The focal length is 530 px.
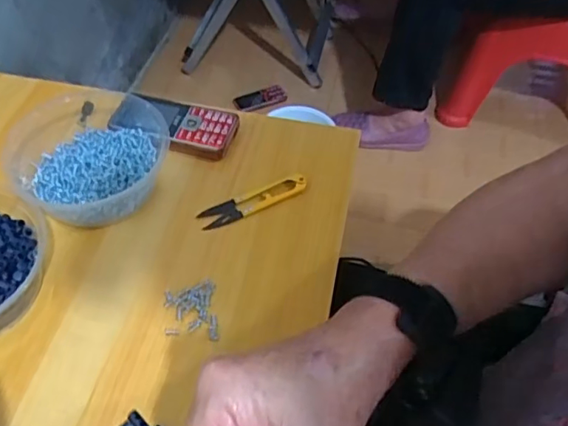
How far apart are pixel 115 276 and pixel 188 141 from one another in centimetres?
16.0

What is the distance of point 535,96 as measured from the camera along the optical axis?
4.671 ft

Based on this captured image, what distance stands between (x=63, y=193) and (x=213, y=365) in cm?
29.4

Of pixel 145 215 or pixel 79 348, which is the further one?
pixel 145 215

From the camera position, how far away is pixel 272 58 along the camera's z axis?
1478mm

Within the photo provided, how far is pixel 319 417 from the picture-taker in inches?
10.11

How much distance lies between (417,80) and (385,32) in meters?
0.358

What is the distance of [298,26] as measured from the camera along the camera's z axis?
1.790 meters

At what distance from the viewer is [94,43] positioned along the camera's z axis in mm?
1188

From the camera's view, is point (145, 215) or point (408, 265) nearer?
point (408, 265)

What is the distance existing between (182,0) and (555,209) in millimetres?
1511

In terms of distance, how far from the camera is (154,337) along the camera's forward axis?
0.410m

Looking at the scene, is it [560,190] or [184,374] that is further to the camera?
[184,374]

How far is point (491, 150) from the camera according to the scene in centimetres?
132.7

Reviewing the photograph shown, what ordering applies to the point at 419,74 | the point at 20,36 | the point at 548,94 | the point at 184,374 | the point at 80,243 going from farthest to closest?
1. the point at 548,94
2. the point at 419,74
3. the point at 20,36
4. the point at 80,243
5. the point at 184,374

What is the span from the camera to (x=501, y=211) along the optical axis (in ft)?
1.127

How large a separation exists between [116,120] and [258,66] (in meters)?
1.006

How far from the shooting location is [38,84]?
1.964 ft

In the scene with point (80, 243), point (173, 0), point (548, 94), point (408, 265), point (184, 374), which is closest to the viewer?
point (408, 265)

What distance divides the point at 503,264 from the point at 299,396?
159 mm

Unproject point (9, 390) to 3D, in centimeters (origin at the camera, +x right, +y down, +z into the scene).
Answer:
(-20.2, 13.0, 37.9)

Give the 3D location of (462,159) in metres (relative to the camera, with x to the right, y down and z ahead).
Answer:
(0.418, -0.129, 1.292)

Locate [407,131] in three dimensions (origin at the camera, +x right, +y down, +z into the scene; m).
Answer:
(0.284, -0.190, 1.258)
